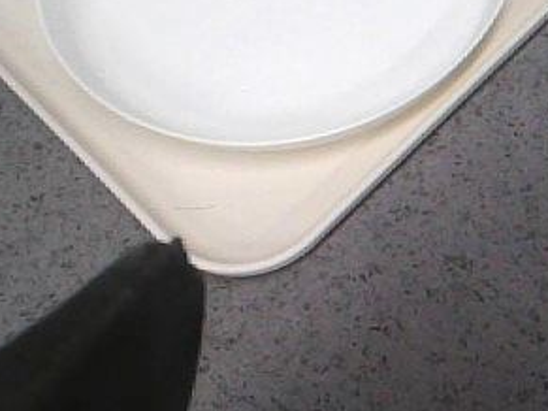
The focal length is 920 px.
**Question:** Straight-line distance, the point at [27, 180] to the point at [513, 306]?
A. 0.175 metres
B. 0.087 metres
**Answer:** A

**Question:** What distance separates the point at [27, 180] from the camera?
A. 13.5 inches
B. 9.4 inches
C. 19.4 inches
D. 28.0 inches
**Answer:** A

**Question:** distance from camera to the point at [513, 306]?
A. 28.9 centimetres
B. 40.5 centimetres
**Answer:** A

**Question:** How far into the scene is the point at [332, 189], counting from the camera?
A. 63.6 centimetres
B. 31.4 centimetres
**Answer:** B

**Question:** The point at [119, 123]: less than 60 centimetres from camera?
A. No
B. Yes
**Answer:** B

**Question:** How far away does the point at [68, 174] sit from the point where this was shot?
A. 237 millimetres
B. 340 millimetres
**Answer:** B

